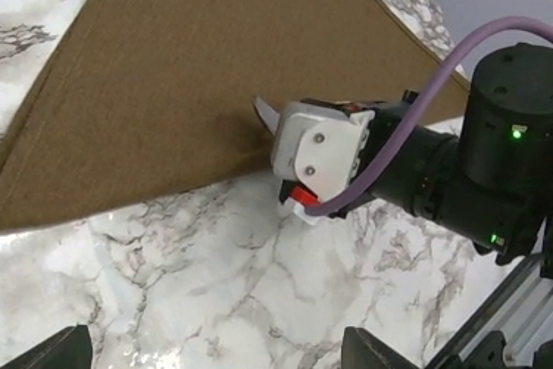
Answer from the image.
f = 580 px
Fingertips to the napkin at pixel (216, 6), what's the distance (cm)? Reply in plain English.
=> Distance from the claw tips to the napkin is estimated at 39.6cm.
